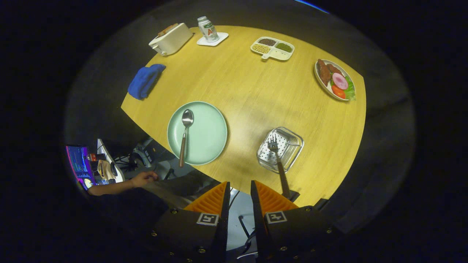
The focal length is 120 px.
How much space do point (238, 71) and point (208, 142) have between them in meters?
0.290

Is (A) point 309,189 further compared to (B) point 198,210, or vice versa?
(A) point 309,189

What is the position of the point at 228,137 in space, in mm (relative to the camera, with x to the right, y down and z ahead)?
(-25, 4, 346)

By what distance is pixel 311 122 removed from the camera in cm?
31.8

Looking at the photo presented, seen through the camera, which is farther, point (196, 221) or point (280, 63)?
point (280, 63)

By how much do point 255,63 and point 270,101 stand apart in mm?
180

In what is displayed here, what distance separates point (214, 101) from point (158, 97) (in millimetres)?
255

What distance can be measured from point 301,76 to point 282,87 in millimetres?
104

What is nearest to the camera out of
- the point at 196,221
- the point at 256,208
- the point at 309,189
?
the point at 196,221

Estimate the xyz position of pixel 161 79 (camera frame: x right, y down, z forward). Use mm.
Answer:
(-337, -291, 394)

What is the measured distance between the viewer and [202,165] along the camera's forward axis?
35.3cm

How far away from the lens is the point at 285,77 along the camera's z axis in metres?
0.332

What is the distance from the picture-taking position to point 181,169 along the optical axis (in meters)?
1.140

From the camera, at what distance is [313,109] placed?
12.54 inches

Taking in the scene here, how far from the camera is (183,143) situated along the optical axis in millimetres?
333

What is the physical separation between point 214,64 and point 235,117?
25.7 centimetres

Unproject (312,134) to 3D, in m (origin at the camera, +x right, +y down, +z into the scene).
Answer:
(0.232, -0.007, 0.317)

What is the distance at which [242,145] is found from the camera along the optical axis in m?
0.341

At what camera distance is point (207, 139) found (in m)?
0.348

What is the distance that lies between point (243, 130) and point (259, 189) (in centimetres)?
23.6

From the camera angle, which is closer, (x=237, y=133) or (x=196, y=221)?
(x=196, y=221)

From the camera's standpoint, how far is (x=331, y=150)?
1.002 ft

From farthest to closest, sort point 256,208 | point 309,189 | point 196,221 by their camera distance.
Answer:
point 309,189, point 256,208, point 196,221
